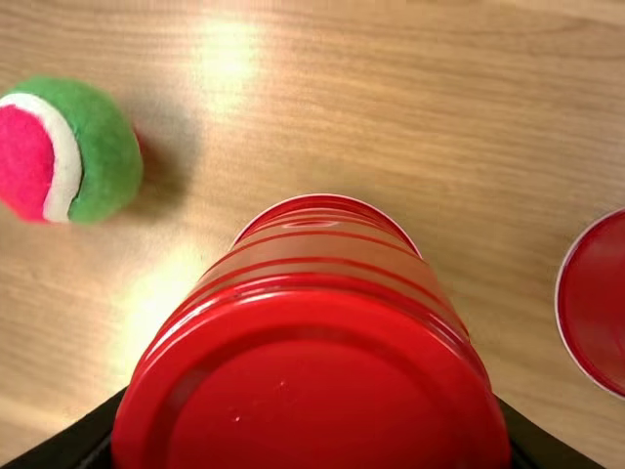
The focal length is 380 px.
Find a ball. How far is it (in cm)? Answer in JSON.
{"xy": [70, 155], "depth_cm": 15.1}
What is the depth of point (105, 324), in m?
0.205
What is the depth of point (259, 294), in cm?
5.7
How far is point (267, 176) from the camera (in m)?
0.200
